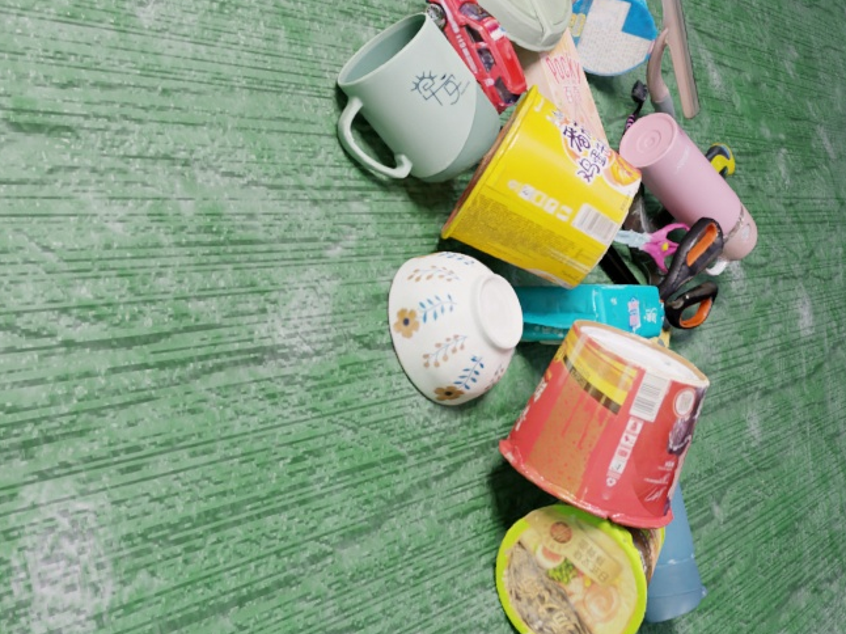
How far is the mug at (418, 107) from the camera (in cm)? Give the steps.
Opposite edges: (364, 44), (457, 176)
Actual size across the view ≈ 12.0 cm
Size in the image = √((457 − 364)² + (176 − 44)²) = 161 px
Focal length ≈ 1200 px
Depth = focal length × actual size ÷ size in the image = 1200 × 12.0 ÷ 161 = 89.4 cm
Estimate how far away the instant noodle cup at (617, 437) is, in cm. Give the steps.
Opposite edges: (498, 444), (671, 516)
Actual size across the view ≈ 13.7 cm
Size in the image = √((671 − 498)² + (516 − 444)²) = 187 px
Depth = focal length × actual size ÷ size in the image = 1200 × 13.7 ÷ 187 = 87.9 cm
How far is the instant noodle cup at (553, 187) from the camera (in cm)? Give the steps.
Opposite edges: (538, 88), (445, 239)
Actual size across the view ≈ 13.7 cm
Size in the image = √((538 − 445)² + (239 − 88)²) = 177 px
Depth = focal length × actual size ÷ size in the image = 1200 × 13.7 ÷ 177 = 92.9 cm
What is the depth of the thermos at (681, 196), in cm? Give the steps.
Opposite edges: (634, 122), (746, 256)
Actual size across the view ≈ 17.9 cm
Size in the image = √((746 − 634)² + (256 − 122)²) = 175 px
Depth = focal length × actual size ÷ size in the image = 1200 × 17.9 ÷ 175 = 122.7 cm
